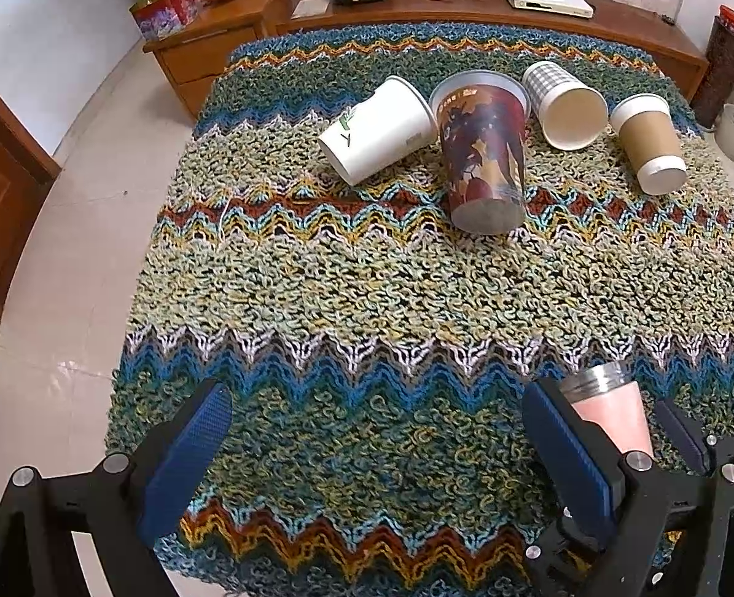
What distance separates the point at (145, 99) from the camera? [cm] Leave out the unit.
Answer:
159.7
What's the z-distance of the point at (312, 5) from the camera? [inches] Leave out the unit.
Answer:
42.6
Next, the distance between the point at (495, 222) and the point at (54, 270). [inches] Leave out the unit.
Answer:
68.2
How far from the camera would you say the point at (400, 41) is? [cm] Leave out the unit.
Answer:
41.9
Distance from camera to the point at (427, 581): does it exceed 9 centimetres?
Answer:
Yes
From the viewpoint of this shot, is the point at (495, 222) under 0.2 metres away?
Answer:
No
